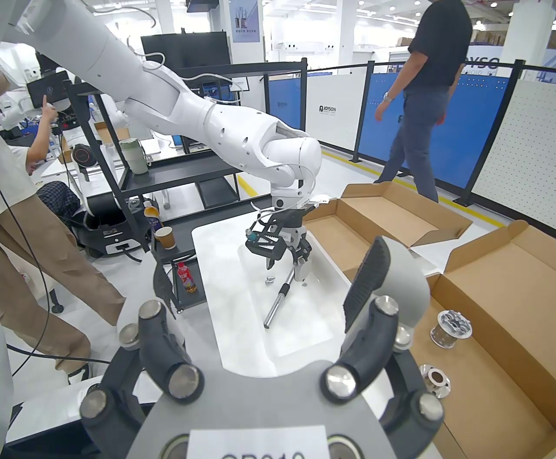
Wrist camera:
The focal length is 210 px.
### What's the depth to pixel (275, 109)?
396 cm

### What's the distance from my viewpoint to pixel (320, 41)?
404 cm

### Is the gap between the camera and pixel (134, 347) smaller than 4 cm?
no

